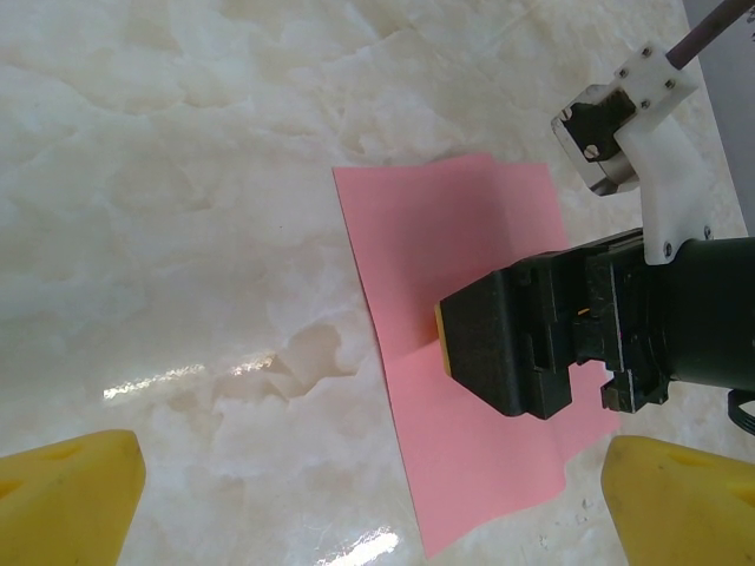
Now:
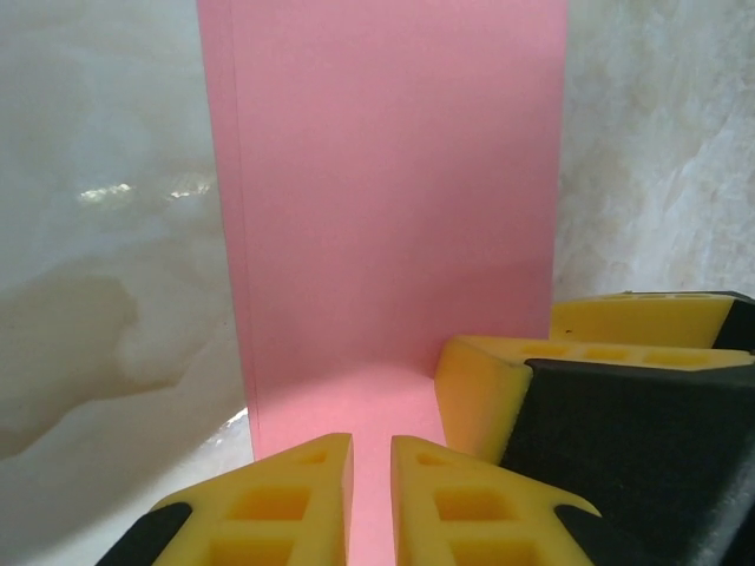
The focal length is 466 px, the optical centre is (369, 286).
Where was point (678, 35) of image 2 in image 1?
[588, 198]
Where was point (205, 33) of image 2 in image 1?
[358, 235]
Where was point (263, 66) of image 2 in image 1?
[378, 243]
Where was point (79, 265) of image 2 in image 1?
[323, 320]
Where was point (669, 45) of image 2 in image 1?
[583, 203]
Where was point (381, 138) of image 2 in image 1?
[427, 267]
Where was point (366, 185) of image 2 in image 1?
[424, 288]
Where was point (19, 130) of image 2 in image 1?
[307, 273]
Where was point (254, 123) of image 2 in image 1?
[376, 265]
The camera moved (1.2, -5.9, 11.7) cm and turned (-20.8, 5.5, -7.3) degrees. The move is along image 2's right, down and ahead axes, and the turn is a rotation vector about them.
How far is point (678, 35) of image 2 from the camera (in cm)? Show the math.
Match in image 1: (588, 198)
Lens distortion: small
With the camera's turn undone = (588, 198) rotated by (20.8, -5.5, 7.3) degrees = (582, 40)
Shift in x = 582 - 678 = -96 px
Pixels from centre = 582 - 369 = 213 px
Depth = (focal length · move right - pixels from centre · move ahead) / shift = (466 · 1.2 - 213 · 11.7) / (-96) = (559.2 - 2492.1) / (-96) = -1932.9 / (-96) = 20.1 cm
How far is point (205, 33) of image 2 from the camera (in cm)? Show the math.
Match in image 1: (358, 235)
Lens distortion: small
With the camera's turn undone = (358, 235) rotated by (20.8, -5.5, 7.3) degrees = (328, 43)
Shift in x = 328 - 205 = 123 px
Pixels from centre = 328 - 369 = -41 px
Depth = (focal length · move right - pixels from centre · move ahead) / shift = (466 · 1.2 - (-41) · 11.7) / 123 = (559.2 - (-479.7)) / 123 = 1038.9 / 123 = 8.4 cm
